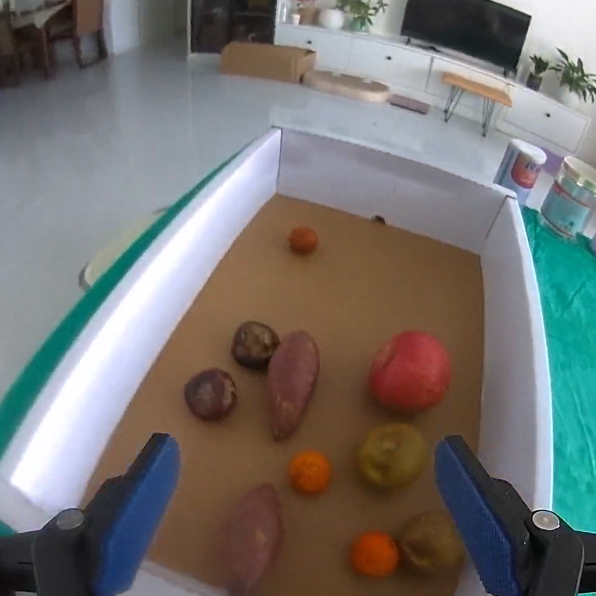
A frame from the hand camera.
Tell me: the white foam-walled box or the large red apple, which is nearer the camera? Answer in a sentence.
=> Depth-wise, of the white foam-walled box and the large red apple, the nearer is the large red apple.
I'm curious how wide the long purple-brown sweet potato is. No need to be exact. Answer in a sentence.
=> The estimated width of the long purple-brown sweet potato is 0.04 m.
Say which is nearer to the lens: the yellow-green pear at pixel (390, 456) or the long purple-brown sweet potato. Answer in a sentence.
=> Of the yellow-green pear at pixel (390, 456) and the long purple-brown sweet potato, nearest the camera position is the yellow-green pear.
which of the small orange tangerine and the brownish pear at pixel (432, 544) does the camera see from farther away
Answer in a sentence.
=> Given the small orange tangerine and the brownish pear at pixel (432, 544), the farther one from the lens is the small orange tangerine.
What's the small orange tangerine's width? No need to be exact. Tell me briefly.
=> Measured across, the small orange tangerine comes to 0.03 m.
